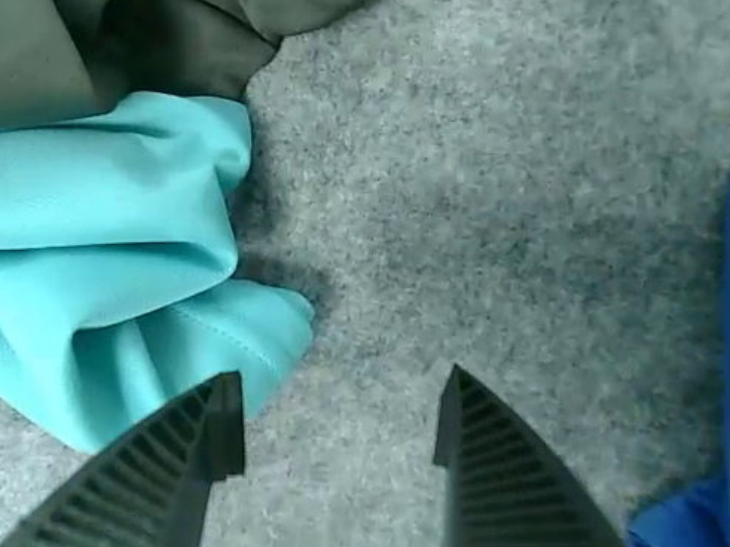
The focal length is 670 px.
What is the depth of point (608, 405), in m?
0.192
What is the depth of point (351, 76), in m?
0.200
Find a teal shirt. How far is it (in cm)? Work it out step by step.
Position in the image: (54, 257)
Opposite edges: (37, 128), (74, 446)
Apparent size = sqrt((74 - 37)^2 + (446 - 128)^2) = 320 px
Real size ≈ 7.8 cm
Distance from the camera = focal length * real size / apparent size = 670 * 7.8 / 320 = 16.3 cm
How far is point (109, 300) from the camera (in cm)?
16.1
